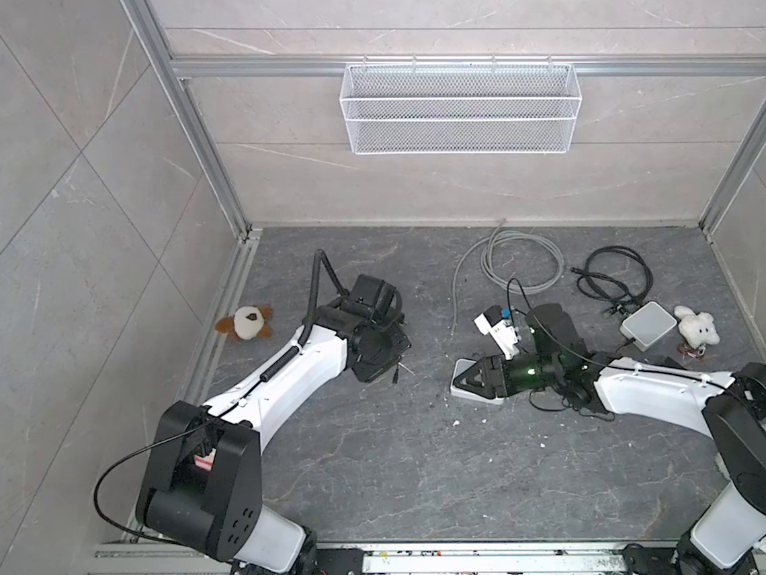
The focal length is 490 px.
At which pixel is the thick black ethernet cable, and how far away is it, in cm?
(617, 274), 113.1 cm
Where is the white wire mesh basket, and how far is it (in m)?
(371, 96), 0.941 m
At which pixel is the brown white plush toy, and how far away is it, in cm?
(248, 323), 101.4 cm
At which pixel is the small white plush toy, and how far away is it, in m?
(698, 329), 1.002 m
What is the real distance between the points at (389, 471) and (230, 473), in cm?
46.5
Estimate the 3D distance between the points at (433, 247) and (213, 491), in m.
0.817
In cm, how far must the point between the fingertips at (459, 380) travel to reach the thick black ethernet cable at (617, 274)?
49.8
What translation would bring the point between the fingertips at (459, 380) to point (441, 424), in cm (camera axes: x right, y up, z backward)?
-3.4, -9.5, -6.1
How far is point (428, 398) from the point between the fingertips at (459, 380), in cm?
12.3
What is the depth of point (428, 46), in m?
0.926
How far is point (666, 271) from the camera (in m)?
1.151
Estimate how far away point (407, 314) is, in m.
1.063
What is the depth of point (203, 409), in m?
0.465
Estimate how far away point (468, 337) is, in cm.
102.8
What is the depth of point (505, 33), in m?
0.910
